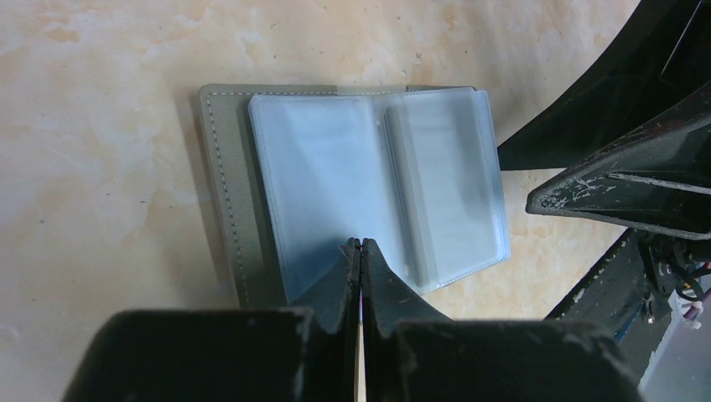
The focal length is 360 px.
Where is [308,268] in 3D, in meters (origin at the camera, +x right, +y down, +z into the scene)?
(-0.020, 0.026, 0.141)

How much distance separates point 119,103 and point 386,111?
0.333 ft

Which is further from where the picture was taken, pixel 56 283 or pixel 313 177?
pixel 313 177

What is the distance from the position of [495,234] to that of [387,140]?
0.080 m

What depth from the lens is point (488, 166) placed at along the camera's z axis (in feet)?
0.623

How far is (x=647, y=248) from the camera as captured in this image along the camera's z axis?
338 millimetres

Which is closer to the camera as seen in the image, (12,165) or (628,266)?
(12,165)

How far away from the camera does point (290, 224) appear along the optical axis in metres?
0.138

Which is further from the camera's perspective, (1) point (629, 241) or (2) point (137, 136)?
(1) point (629, 241)

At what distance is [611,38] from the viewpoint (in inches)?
13.44

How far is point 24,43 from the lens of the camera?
10.3cm

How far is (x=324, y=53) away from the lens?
0.525 feet

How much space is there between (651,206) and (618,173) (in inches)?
1.24

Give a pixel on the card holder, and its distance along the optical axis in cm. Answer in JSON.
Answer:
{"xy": [222, 184], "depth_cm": 13.2}

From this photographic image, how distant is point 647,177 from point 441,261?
9.6 centimetres

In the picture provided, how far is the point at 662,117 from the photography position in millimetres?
146

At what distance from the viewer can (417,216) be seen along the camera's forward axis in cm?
16.9

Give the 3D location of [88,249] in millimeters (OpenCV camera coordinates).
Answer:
(-83, 15, 109)
